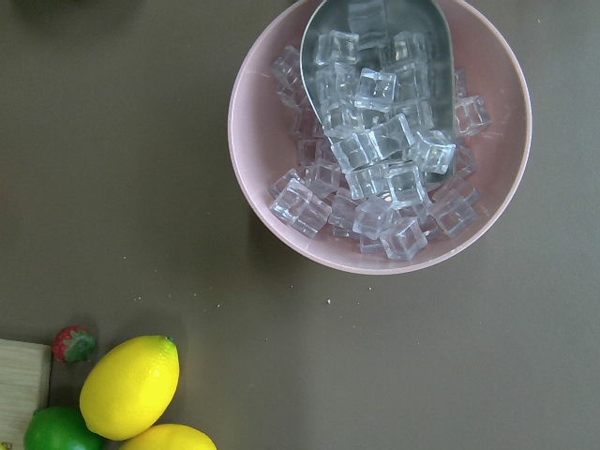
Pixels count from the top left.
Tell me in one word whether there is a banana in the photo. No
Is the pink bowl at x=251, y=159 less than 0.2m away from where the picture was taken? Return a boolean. False
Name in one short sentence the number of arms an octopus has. An octopus has eight arms.
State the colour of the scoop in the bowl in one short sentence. The scoop is a metallic grey.
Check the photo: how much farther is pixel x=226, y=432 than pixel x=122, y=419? My estimate is 0.054m.
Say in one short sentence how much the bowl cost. I can't tell the bowl's price from the photo.
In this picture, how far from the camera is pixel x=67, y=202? It's about 0.404m away.
